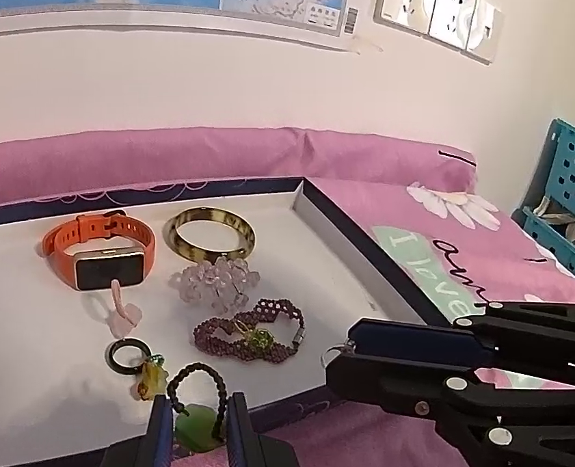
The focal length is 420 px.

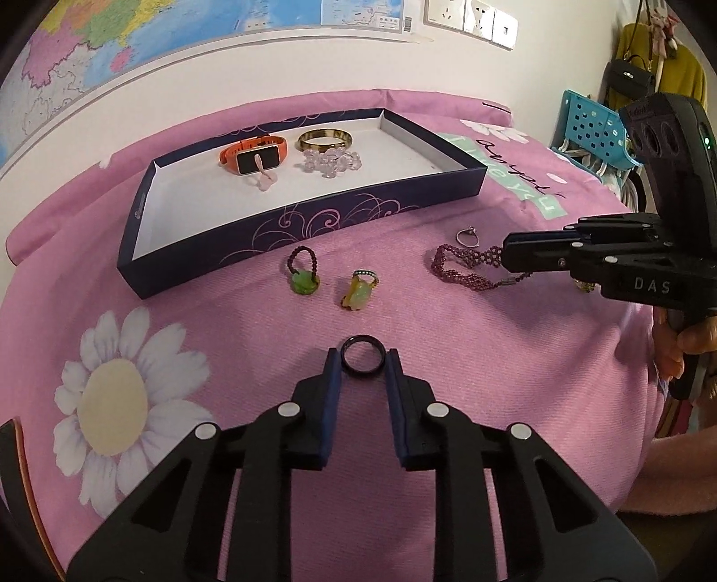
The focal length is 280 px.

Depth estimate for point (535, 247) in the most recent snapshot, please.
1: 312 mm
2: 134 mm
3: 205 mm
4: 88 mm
2
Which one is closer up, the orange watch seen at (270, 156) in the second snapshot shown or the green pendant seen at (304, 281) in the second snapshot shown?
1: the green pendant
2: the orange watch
1
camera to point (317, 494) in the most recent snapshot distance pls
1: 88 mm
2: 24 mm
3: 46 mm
1
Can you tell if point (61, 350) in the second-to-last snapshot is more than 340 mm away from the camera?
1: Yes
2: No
2
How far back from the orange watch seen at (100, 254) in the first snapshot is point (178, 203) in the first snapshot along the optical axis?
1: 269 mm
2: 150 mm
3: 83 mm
3
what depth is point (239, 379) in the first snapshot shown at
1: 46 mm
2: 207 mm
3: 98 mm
2
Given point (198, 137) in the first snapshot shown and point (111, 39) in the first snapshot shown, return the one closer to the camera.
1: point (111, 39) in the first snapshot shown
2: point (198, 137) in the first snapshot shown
1
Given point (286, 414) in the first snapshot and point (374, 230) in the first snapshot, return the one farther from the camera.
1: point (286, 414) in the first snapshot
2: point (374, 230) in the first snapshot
2
